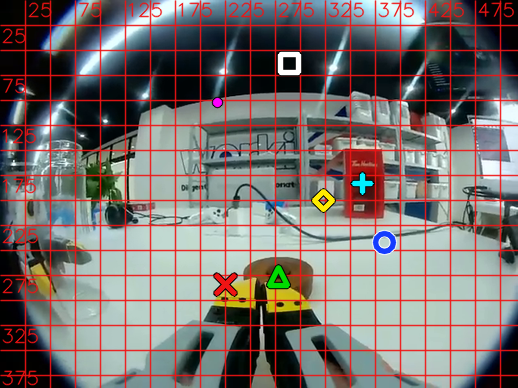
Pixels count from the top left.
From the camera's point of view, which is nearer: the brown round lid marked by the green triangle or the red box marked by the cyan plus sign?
the brown round lid

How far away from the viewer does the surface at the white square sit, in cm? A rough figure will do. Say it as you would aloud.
one hundred ninety-five centimetres

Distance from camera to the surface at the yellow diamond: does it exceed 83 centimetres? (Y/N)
Y

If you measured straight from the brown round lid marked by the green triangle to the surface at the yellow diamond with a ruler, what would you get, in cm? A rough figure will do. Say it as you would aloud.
one hundred ninety-two centimetres

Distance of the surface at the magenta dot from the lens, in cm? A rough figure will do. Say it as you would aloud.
two hundred sixty centimetres

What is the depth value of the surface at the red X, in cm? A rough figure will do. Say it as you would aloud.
nineteen centimetres

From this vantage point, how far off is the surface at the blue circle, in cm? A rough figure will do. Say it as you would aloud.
thirty centimetres

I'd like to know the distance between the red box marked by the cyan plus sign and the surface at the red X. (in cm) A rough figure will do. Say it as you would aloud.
fifty-seven centimetres

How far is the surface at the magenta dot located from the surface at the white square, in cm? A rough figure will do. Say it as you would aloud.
one hundred forty-one centimetres

